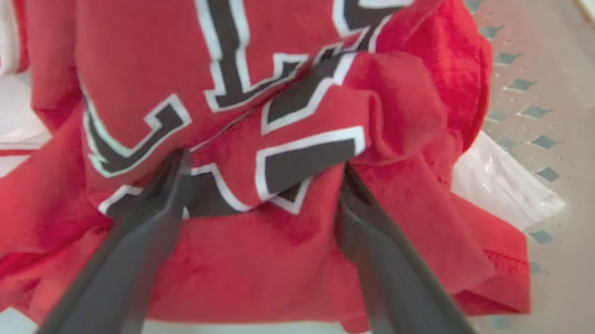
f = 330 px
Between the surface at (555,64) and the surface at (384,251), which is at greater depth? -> The surface at (555,64).
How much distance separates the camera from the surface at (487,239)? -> 13.1 centimetres.
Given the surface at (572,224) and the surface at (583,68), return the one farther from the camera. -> The surface at (572,224).
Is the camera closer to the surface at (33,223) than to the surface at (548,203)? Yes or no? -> Yes.
